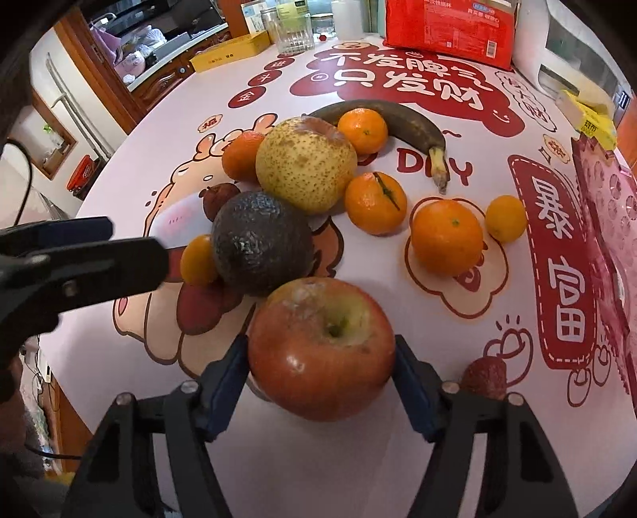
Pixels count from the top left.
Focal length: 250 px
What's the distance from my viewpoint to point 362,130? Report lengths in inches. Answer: Roughly 6.2 inches
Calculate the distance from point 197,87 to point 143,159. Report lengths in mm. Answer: Roughly 227 millimetres
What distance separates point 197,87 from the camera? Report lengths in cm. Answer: Roughly 34.1 centimetres
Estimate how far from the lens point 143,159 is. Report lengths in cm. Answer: Roughly 26.1 centimetres
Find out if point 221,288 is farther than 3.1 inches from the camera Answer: Yes
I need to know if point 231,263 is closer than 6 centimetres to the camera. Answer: No
